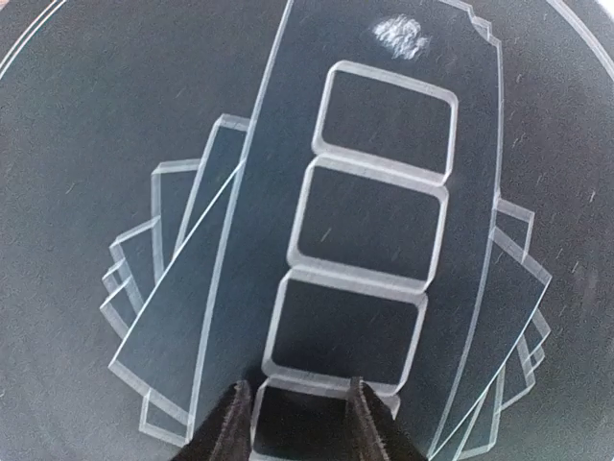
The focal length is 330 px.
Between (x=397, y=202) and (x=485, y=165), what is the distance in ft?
0.123

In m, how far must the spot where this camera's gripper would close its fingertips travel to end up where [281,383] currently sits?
0.007

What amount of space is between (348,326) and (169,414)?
0.225 feet

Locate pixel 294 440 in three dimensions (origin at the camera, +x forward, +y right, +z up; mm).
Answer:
(95, -1, -70)

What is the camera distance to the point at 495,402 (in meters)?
0.096

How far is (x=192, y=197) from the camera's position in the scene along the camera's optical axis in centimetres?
9.9

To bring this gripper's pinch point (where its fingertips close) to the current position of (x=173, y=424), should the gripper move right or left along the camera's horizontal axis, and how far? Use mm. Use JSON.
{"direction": "left", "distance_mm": 44}

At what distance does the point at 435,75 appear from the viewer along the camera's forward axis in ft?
0.338

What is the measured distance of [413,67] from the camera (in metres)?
0.103

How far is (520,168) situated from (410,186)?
0.156 ft

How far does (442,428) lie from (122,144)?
15.1cm

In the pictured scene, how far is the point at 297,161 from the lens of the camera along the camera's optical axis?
0.100 metres

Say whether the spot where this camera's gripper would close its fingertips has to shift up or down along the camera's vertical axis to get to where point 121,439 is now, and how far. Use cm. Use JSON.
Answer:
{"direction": "down", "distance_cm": 2.6}

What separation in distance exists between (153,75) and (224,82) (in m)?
0.027

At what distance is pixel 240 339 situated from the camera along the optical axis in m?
0.097

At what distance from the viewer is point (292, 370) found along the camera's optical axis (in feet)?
0.317

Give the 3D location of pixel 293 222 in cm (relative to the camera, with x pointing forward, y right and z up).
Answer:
(9.9, -0.2, 0.3)

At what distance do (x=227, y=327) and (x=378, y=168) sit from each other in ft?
0.224

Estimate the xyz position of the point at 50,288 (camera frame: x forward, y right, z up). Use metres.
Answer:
(0.097, -0.092, -0.021)

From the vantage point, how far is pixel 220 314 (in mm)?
97

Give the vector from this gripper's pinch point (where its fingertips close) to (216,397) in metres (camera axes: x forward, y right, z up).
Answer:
(0.002, -0.027, -0.002)

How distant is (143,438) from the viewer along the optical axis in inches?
3.71
